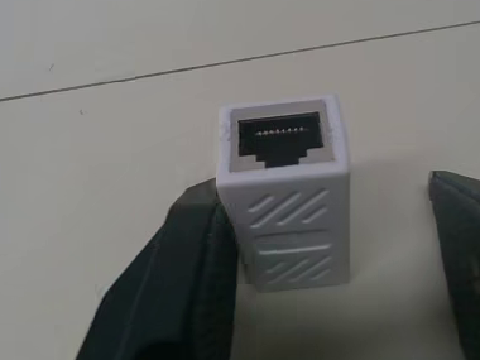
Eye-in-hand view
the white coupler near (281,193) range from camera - 7.8 cm
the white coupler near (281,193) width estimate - 2.0 cm
